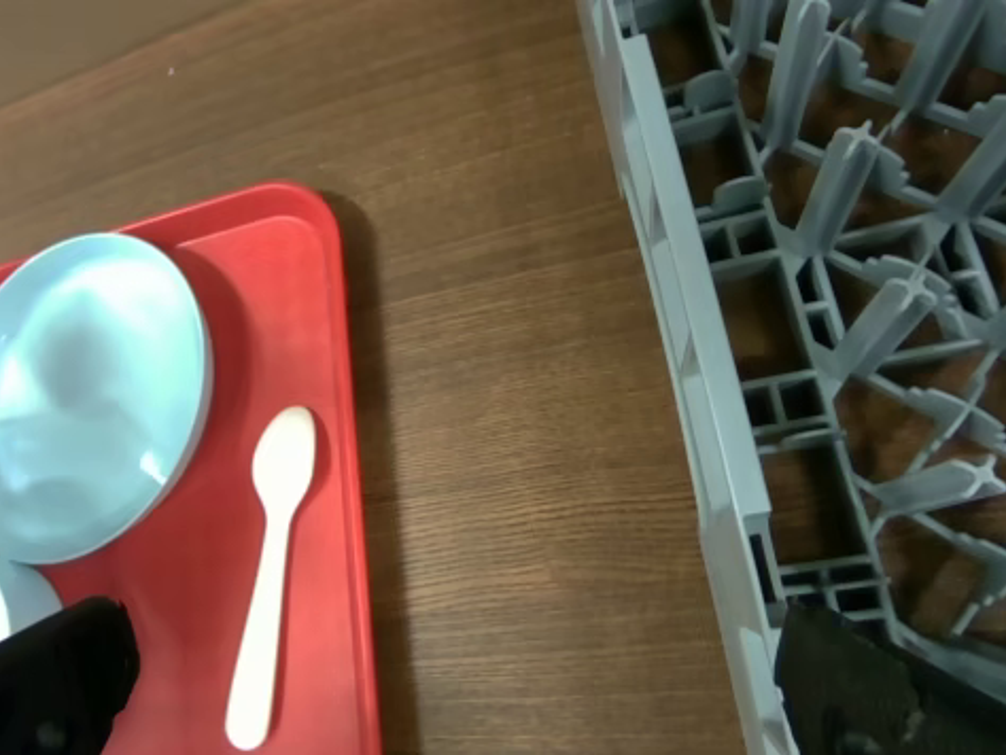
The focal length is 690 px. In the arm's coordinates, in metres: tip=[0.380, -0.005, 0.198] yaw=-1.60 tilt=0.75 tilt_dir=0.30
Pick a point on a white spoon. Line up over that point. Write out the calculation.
White spoon: at (285, 448)
Where the gripper would land: (591, 592)
Offset right in the picture ≈ -0.143 m
Offset up in the picture ≈ 0.065 m
Picture right, in the arm's axes = (cos(yaw), sin(yaw)) = (cos(-1.60), sin(-1.60)) = (-0.029, -1.000)
Picture up, in the arm's axes = (-sin(yaw), cos(yaw)) = (1.000, -0.029)
Move = offset right * picture right + offset up * picture up = -0.143 * (-0.029, -1.000) + 0.065 * (1.000, -0.029) = (0.069, 0.141) m
Target = tip + move = (0.380, -0.005) + (0.069, 0.141) = (0.449, 0.136) m
Length of the move = sqrt(0.069^2 + 0.141^2) = 0.157 m
Lined up before moving (within 0.02 m)? 0.157 >= 0.02, so no
